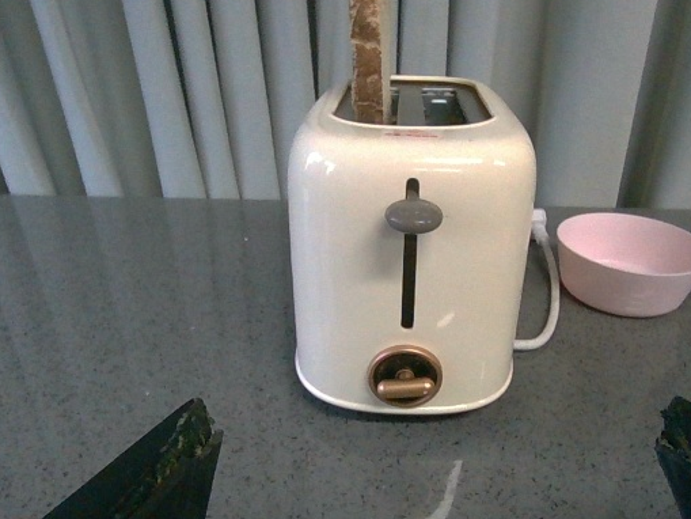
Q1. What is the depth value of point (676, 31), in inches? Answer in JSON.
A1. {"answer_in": 21.4}

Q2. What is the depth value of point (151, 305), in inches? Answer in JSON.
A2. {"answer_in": 16.9}

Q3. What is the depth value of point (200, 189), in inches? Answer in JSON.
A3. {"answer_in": 25.2}

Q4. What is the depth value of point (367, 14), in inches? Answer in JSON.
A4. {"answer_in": 11.6}

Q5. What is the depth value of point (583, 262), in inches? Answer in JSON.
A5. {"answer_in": 15.4}

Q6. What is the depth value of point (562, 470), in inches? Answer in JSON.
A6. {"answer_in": 10.6}

